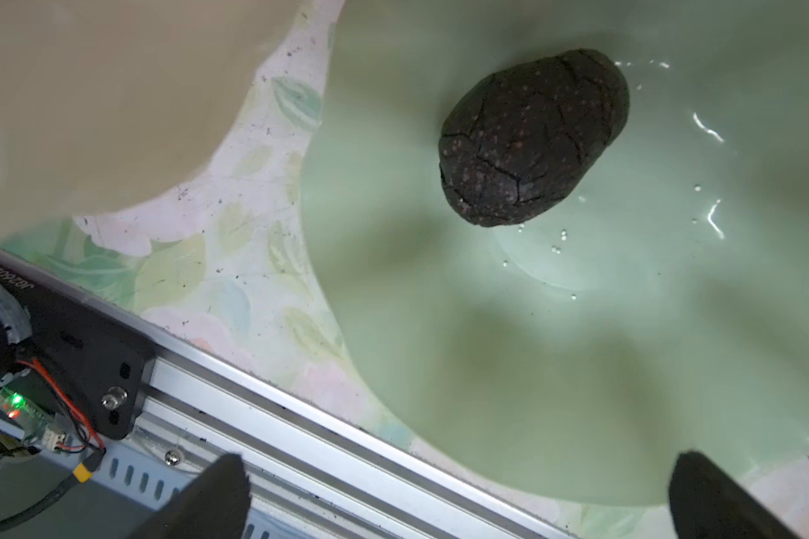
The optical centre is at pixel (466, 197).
How many cm is the dark brown avocado from the camera along each axis? The axes are x right, y down, z forward; give signed x, y, z.
2.6, -3.0, 15.3

